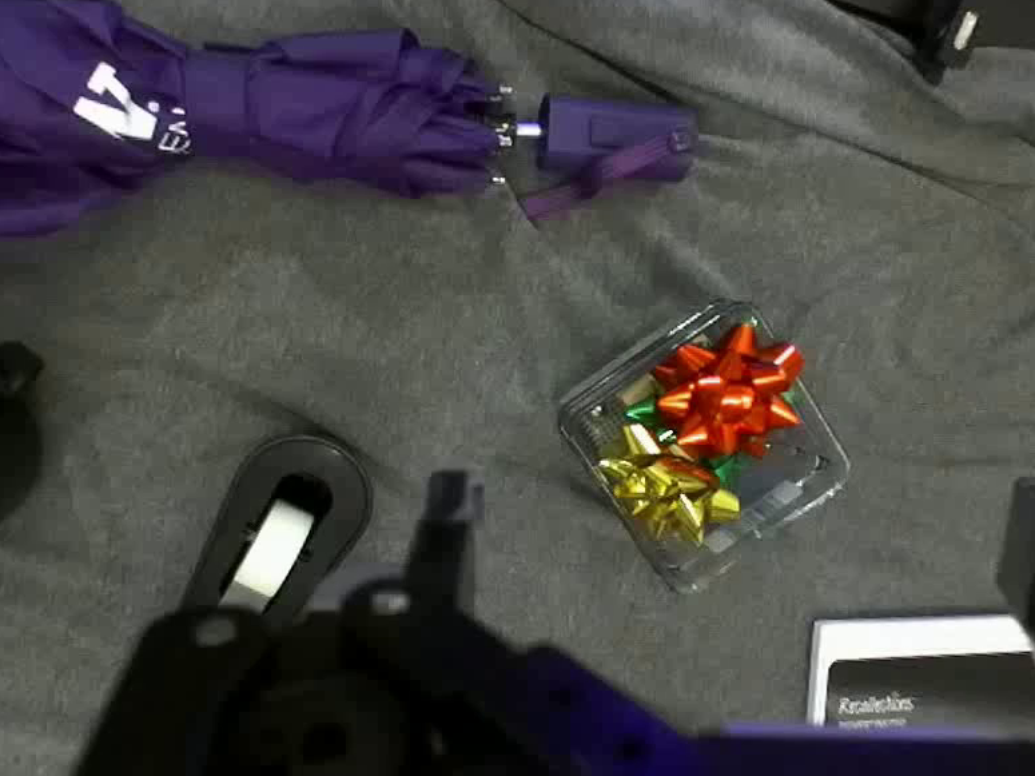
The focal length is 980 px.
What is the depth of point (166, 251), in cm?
48.3
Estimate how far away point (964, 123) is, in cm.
53.8
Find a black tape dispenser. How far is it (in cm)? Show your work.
Position in the image: (294, 510)
Endpoints: (222, 507), (341, 559)
Apparent size = √((341 − 222)² + (559 − 507)²) = 130 px
Real size ≈ 5.9 cm
Distance = focal length × real size / apparent size = 980 × 5.9 / 130 = 44.5 cm
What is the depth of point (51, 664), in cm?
49.9
